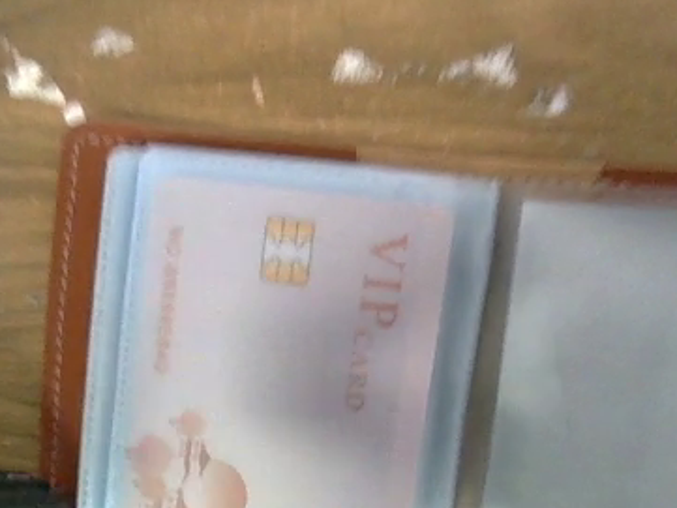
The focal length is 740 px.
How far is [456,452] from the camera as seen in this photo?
0.125 metres

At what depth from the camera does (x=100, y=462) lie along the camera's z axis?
0.135 metres

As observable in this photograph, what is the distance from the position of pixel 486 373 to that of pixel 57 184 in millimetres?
93

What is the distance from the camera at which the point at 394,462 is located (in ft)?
0.412

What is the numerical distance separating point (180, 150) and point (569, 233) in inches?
2.78

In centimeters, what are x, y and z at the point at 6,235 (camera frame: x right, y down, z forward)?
(-7.0, -0.4, 15.2)

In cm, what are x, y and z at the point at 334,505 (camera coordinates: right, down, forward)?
(-0.1, 4.5, 12.7)

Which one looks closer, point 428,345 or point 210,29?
point 428,345

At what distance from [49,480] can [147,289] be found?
49 millimetres

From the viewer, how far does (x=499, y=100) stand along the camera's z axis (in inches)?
5.32

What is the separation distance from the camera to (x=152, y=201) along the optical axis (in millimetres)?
134

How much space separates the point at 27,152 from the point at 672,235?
0.125 metres

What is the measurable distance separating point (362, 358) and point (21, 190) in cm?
8.1

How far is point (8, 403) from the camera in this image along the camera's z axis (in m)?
0.151

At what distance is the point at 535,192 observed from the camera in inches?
5.22

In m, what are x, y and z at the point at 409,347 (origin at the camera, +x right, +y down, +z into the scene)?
(0.012, 0.016, 0.125)

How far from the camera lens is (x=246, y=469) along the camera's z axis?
0.130 metres

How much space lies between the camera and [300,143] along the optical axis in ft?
0.463

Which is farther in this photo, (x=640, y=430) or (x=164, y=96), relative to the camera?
(x=164, y=96)

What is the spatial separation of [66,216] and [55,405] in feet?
0.129

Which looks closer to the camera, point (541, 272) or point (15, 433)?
point (541, 272)
